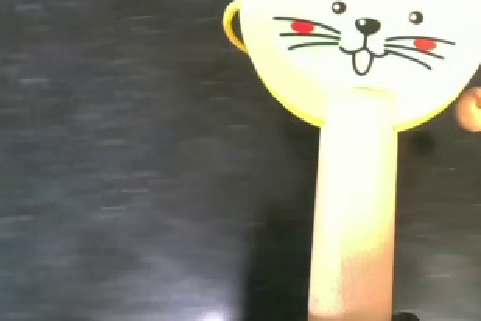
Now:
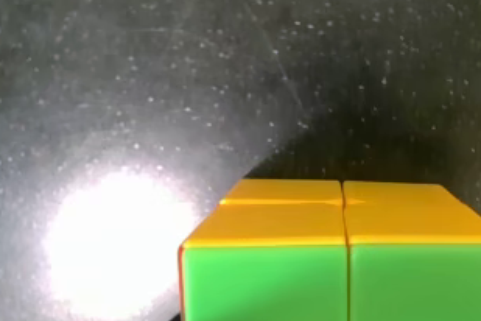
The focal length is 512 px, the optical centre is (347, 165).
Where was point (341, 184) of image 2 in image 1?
out of view
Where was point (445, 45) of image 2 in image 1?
out of view
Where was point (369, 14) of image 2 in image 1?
out of view
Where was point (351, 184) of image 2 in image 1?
out of view
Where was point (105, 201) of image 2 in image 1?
out of view
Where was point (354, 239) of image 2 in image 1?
out of view
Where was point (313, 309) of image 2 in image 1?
out of view
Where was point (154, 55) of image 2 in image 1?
out of view
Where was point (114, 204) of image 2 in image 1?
out of view
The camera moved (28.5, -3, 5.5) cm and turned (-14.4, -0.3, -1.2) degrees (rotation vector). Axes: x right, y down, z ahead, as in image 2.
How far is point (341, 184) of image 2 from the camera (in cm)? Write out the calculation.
Match in image 1: out of view, so can't triangulate
Depth by eye ≈ 12.4 cm
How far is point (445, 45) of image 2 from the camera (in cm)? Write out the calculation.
Match in image 1: out of view, so can't triangulate
Depth by eye ≈ 12.3 cm
